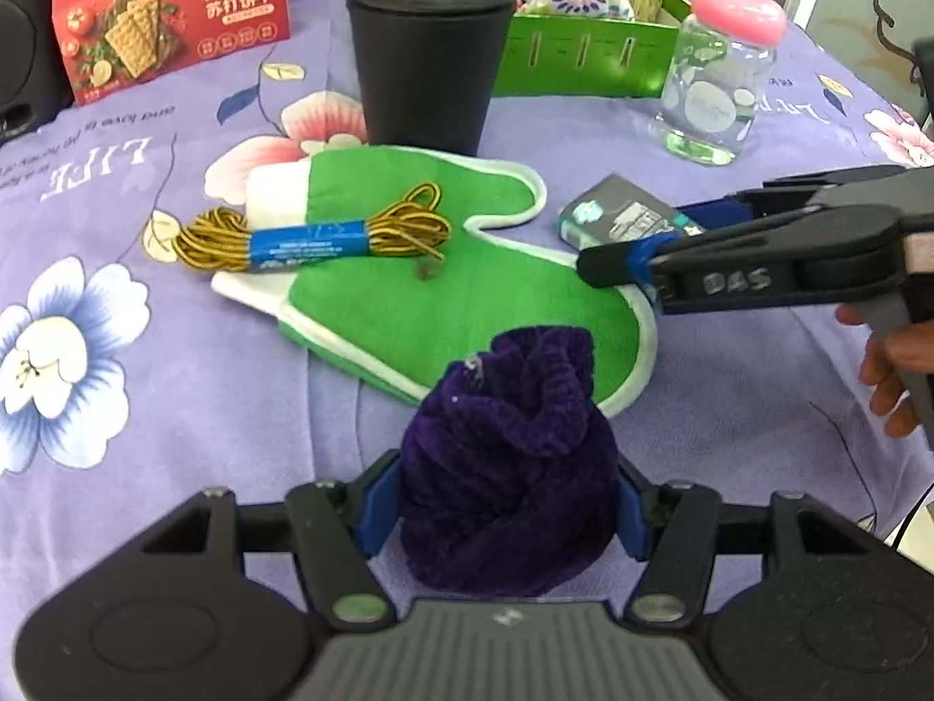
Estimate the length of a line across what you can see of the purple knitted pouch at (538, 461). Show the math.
Actual size ≈ 5.6 cm
Opposite edges: (399, 464), (618, 460)
Apparent size = √((618 − 399)² + (464 − 460)²) = 219 px
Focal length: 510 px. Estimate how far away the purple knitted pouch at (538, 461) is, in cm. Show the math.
Distance = focal length × actual size ÷ apparent size = 510 × 5.6 ÷ 219 = 13.0 cm
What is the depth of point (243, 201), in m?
0.246
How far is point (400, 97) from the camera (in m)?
0.228
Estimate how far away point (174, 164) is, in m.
0.264
